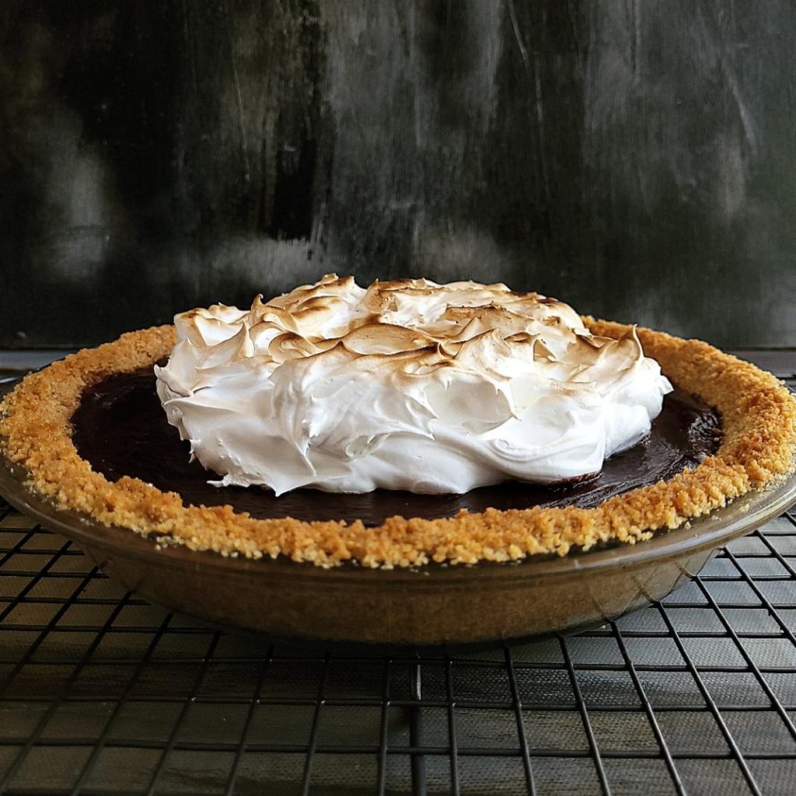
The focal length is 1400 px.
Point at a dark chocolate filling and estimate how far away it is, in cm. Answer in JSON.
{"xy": [167, 464], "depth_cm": 41.9}
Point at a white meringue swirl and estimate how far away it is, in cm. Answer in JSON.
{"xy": [406, 390], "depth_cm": 39.4}
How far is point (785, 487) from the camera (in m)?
0.405
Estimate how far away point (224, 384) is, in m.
0.416
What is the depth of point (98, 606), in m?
0.448
